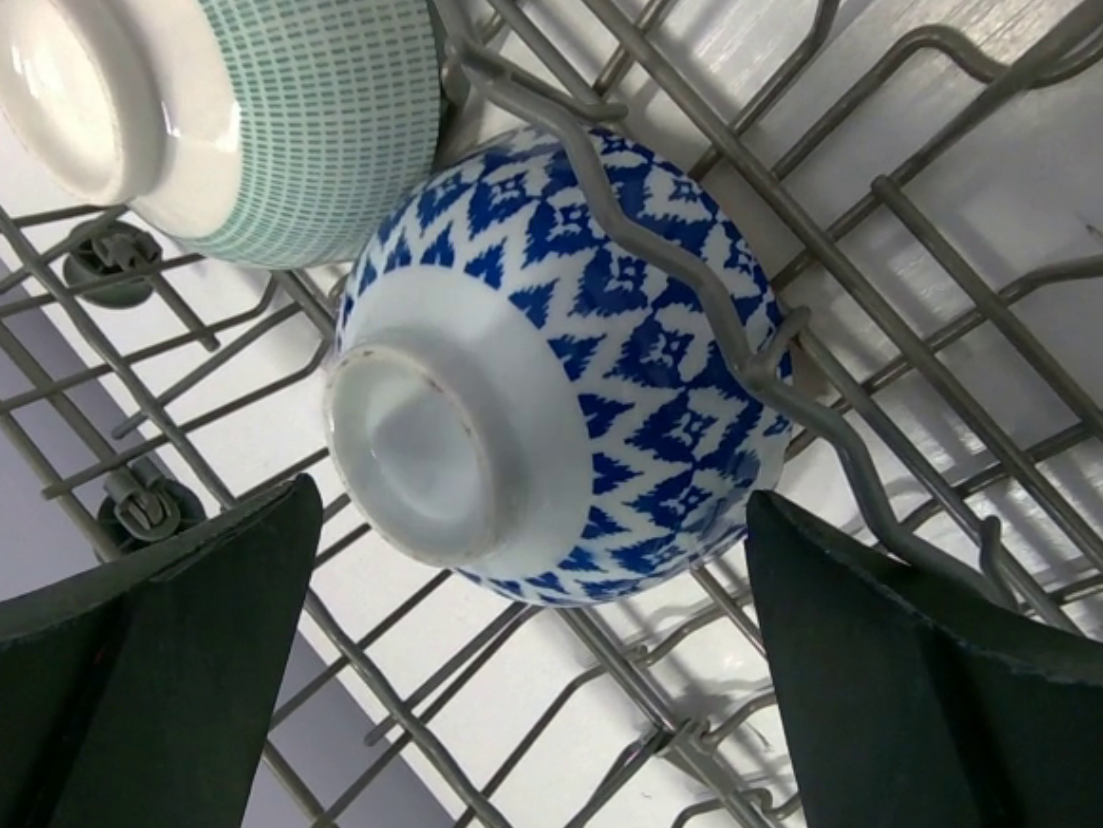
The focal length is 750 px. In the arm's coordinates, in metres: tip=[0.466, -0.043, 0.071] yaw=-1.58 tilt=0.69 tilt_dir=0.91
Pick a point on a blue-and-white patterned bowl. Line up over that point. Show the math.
Blue-and-white patterned bowl: at (545, 430)
Going straight down, the gripper lands at: (531, 503)
Error right in the picture: about 0.006 m
Error up in the picture: about 0.020 m
Picture right, in the arm's axes = (cos(yaw), sin(yaw)) = (cos(-1.58), sin(-1.58)) = (-0.009, -1.000)
Picture up, in the arm's axes = (-sin(yaw), cos(yaw)) = (1.000, -0.009)
Move = error right * picture right + error up * picture up = 0.006 * (-0.009, -1.000) + 0.020 * (1.000, -0.009) = (0.020, -0.006) m
Target = tip + move = (0.466, -0.043) + (0.020, -0.006) = (0.486, -0.049) m
Distance to move = sqrt(0.020^2 + (-0.006)^2) = 0.021 m
Lined up already (within 0.02 m)? 0.021 >= 0.02, so no
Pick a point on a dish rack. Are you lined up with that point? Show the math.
Dish rack: at (712, 747)
Going straight down, the gripper lands at: (531, 503)
Error right in the picture: about 0.025 m
Error up in the picture: about -0.118 m
Picture right, in the arm's axes = (cos(yaw), sin(yaw)) = (cos(-1.58), sin(-1.58)) = (-0.009, -1.000)
Picture up, in the arm's axes = (-sin(yaw), cos(yaw)) = (1.000, -0.009)
Move = error right * picture right + error up * picture up = 0.025 * (-0.009, -1.000) + (-0.118) * (1.000, -0.009) = (-0.118, -0.024) m
Target = tip + move = (0.466, -0.043) + (-0.118, -0.024) = (0.348, -0.067) m
Distance to move = sqrt((-0.118)^2 + (-0.024)^2) = 0.120 m
Lined up (within 0.02 m)? 0.120 >= 0.02, so no
